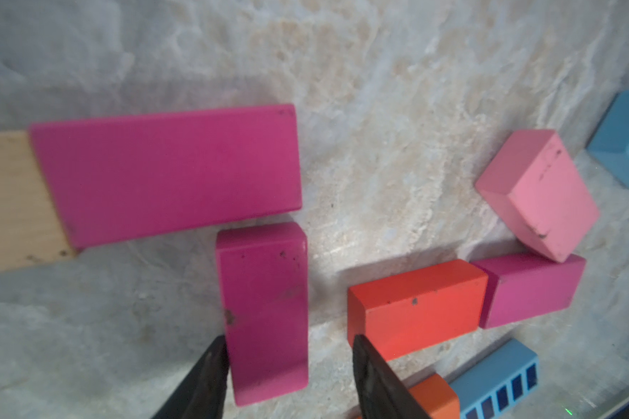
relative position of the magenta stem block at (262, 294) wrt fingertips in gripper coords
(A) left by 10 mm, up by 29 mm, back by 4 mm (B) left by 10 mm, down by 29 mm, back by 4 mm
A
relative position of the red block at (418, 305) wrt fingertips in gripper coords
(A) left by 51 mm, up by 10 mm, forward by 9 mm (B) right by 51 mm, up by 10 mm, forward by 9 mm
B
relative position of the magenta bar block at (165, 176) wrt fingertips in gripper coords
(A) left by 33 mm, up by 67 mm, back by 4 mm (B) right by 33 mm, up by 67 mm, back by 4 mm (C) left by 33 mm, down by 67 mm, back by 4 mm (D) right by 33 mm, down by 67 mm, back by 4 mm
A
